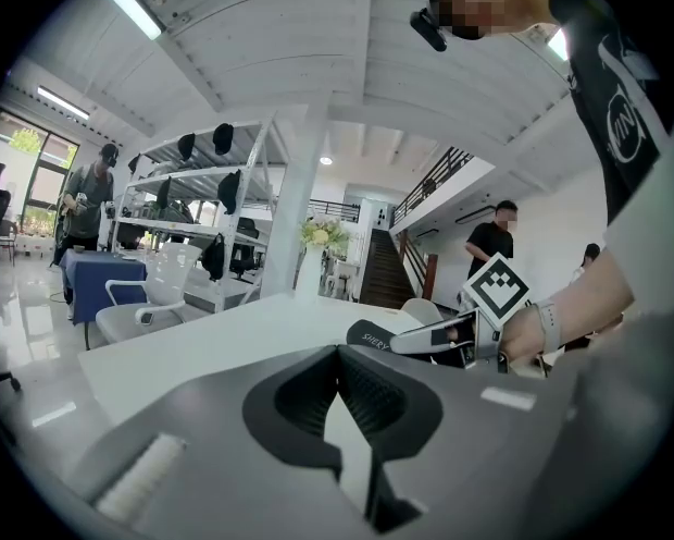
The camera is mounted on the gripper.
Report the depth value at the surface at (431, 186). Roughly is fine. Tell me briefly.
3.9 metres, roughly.
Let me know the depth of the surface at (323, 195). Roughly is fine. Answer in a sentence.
It's about 6.2 metres away.
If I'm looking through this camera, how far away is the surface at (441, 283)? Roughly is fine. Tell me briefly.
Maybe 4.6 metres.
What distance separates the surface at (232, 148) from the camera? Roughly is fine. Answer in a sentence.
It's roughly 1.2 metres from the lens.
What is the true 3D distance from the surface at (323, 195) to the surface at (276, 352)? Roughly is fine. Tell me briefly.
Around 6.7 metres, point to point.
